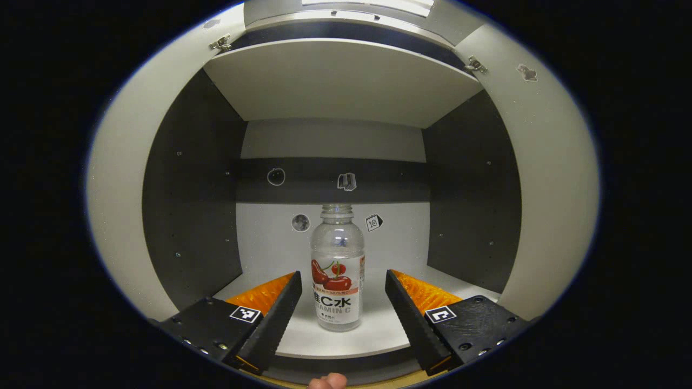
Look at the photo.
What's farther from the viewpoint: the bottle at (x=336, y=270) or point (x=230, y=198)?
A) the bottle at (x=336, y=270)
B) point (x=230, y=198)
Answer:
B) point (x=230, y=198)
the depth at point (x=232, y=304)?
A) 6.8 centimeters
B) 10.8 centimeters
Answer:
A) 6.8 centimeters
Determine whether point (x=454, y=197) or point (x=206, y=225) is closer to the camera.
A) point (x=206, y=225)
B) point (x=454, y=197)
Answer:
A) point (x=206, y=225)
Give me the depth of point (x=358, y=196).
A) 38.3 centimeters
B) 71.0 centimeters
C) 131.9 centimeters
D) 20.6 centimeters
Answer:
A) 38.3 centimeters
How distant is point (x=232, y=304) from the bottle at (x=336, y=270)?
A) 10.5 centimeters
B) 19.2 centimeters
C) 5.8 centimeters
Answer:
A) 10.5 centimeters
